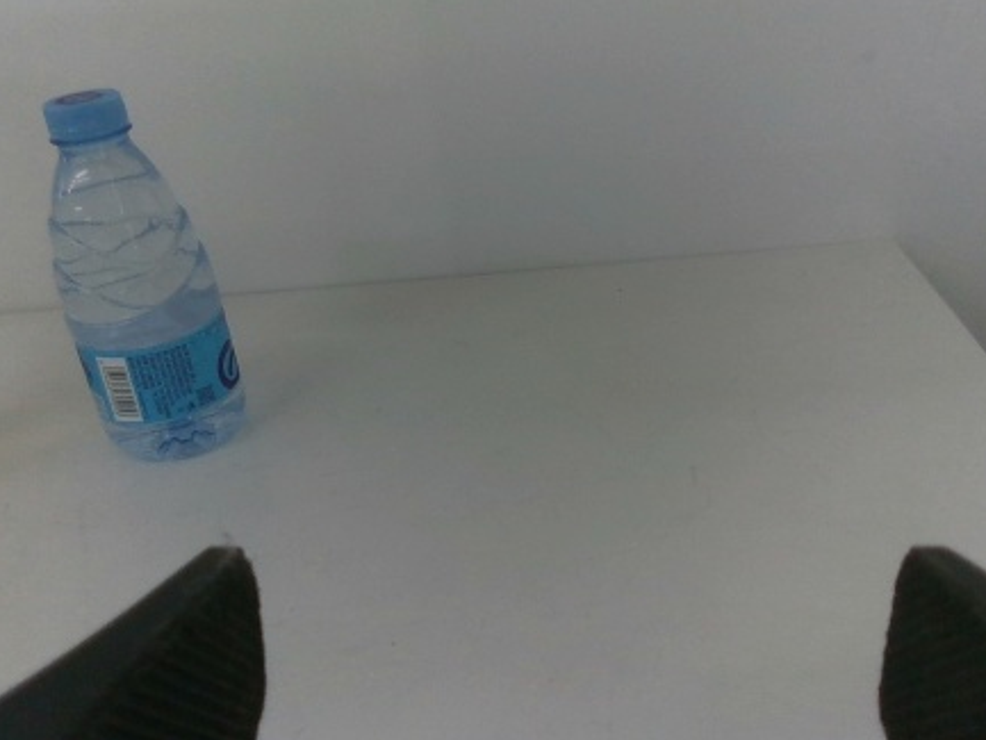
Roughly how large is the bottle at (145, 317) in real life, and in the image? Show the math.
Actual size: about 16.5 cm
Opposite edges: (86, 92), (182, 457)
Apparent size = sqrt((182 - 86)^2 + (457 - 92)^2) = 377 px
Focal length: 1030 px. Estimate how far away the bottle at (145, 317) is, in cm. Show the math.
Distance from the camera = focal length * actual size / apparent size = 1030 * 16.5 / 377 = 45.1 cm
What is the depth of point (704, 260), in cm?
63.2
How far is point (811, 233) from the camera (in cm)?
63.0
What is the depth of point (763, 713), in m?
0.32
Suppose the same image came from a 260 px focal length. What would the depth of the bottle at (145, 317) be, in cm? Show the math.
Distance from the camera = focal length * actual size / apparent size = 260 * 16.5 / 377 = 11.4 cm
